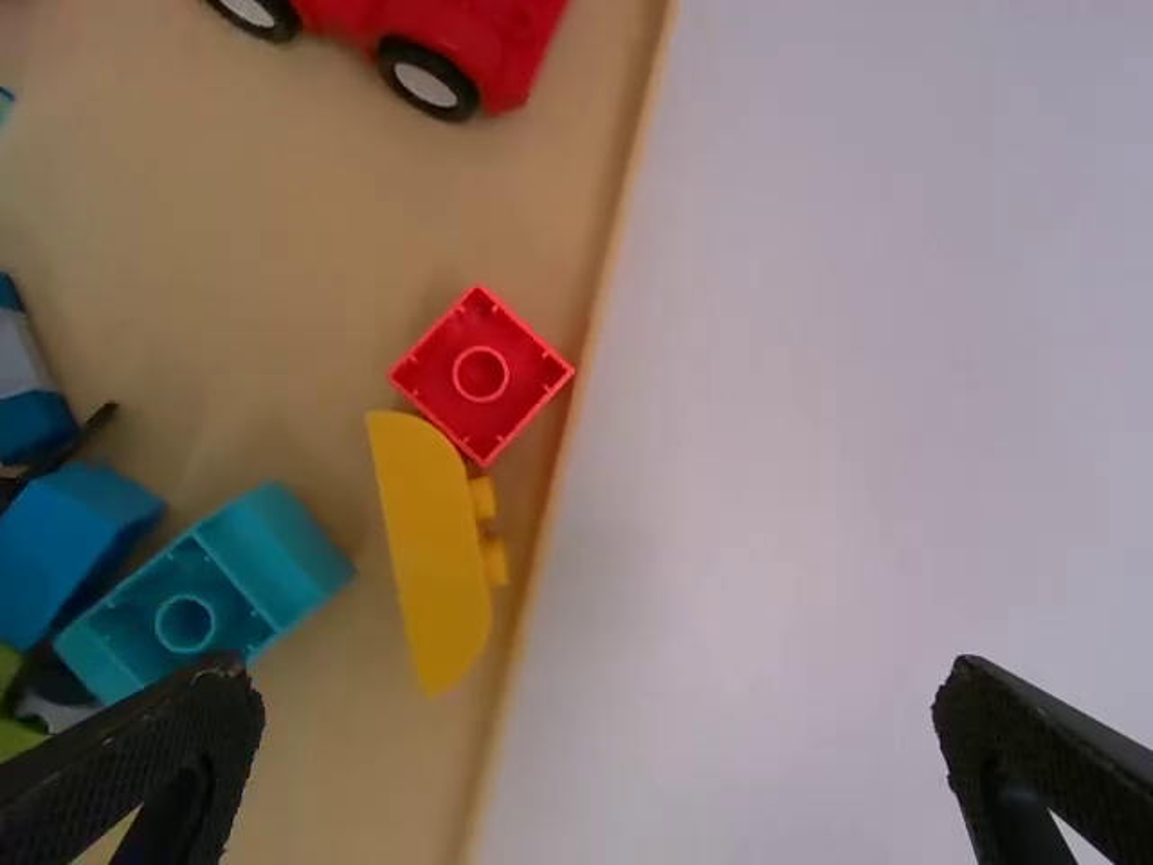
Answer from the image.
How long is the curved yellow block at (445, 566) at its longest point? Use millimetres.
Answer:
56mm.
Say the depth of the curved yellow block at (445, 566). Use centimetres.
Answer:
15.7cm.
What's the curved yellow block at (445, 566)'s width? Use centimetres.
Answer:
2.1cm.
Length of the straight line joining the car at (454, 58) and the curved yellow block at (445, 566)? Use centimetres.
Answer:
11.9cm.
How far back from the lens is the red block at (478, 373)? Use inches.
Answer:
6.7in.
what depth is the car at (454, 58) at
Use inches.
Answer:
6.5in.
